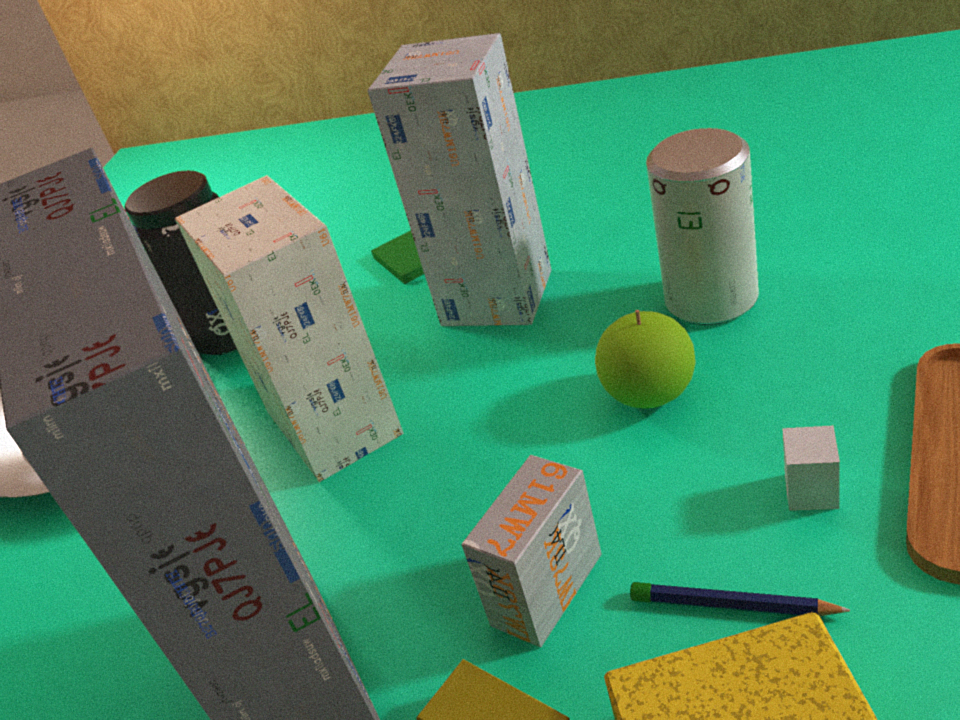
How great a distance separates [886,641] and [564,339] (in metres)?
0.315

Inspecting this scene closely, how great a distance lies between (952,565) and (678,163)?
0.289 meters

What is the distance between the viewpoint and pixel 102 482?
11.38 inches

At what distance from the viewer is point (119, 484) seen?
29.2 centimetres

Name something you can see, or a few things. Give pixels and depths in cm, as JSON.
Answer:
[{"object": "box", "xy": [533, 549], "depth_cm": 48.7}, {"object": "can", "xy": [704, 224], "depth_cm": 63.7}]

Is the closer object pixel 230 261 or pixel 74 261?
pixel 74 261

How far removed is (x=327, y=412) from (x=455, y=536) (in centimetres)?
11.8

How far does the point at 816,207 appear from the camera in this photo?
0.775 metres

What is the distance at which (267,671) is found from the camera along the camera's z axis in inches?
14.02

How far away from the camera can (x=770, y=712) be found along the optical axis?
1.371 feet

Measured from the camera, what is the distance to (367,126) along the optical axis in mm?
1096

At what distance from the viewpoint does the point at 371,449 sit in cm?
66.5

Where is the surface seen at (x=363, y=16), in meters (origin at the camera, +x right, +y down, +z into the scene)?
(-0.124, -0.366, 1.050)

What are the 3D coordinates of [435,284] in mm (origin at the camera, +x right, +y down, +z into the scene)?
(-33, -57, 737)

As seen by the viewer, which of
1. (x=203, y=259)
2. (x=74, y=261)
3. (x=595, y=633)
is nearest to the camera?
(x=74, y=261)

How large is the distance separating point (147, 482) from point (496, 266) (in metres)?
0.443

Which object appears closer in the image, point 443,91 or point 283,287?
point 283,287

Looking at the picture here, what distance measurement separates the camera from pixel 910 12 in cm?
95.4
